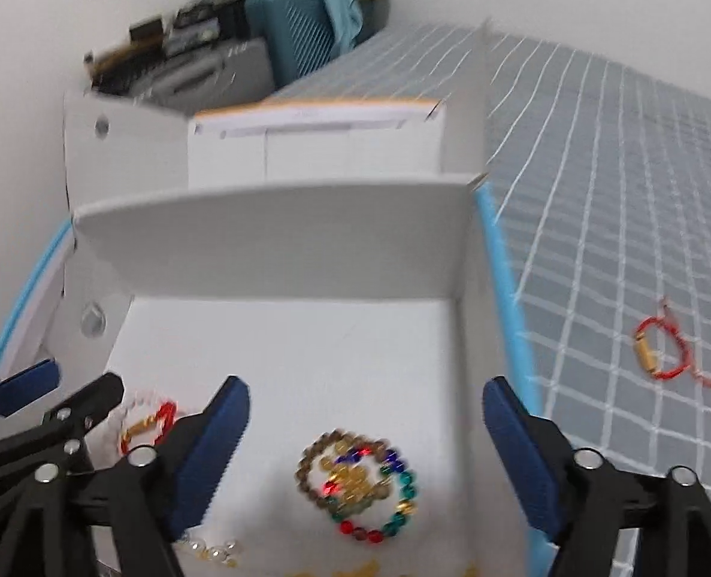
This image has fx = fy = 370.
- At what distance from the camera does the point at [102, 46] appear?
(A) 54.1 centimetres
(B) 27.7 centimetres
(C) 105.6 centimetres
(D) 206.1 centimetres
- (A)
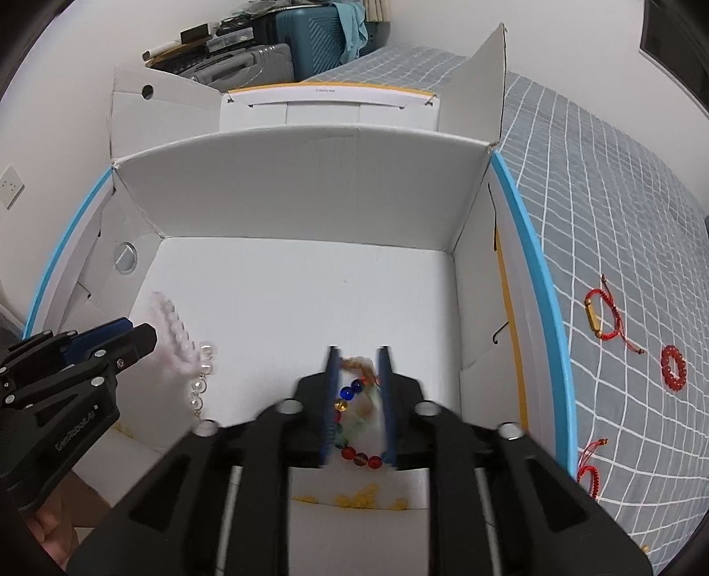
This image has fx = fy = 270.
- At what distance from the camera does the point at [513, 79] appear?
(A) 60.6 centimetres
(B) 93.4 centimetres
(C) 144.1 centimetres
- (A)
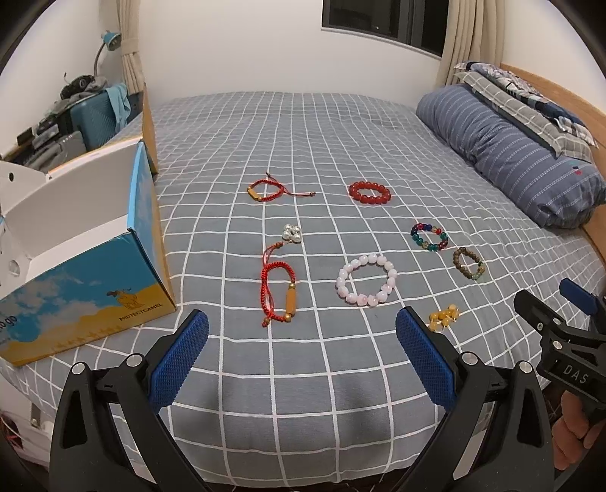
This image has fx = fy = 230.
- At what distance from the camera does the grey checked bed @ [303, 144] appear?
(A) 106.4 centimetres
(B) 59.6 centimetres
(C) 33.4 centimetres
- (B)
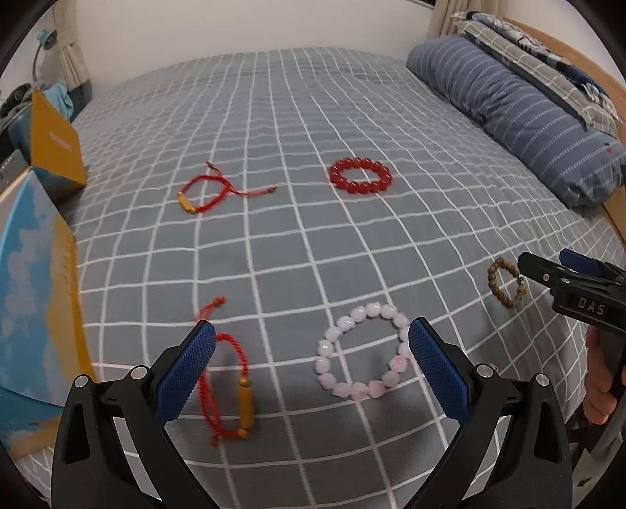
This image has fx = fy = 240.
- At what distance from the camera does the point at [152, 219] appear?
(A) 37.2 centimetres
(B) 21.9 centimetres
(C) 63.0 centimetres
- (B)
